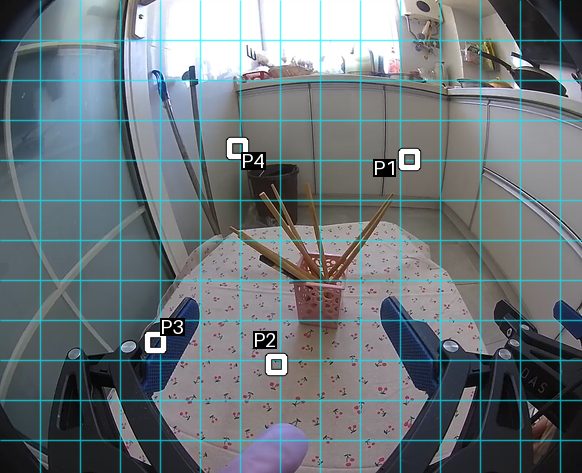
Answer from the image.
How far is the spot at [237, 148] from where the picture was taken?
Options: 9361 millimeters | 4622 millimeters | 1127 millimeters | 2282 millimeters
1127 millimeters
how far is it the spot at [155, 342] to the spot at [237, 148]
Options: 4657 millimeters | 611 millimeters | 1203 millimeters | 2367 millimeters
1203 millimeters
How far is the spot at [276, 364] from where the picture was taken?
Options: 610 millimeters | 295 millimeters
295 millimeters
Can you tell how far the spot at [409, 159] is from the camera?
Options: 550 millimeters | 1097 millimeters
1097 millimeters
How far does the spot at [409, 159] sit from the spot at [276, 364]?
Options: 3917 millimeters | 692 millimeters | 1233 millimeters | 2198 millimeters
1233 millimeters
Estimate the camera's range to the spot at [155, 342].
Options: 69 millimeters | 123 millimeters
69 millimeters
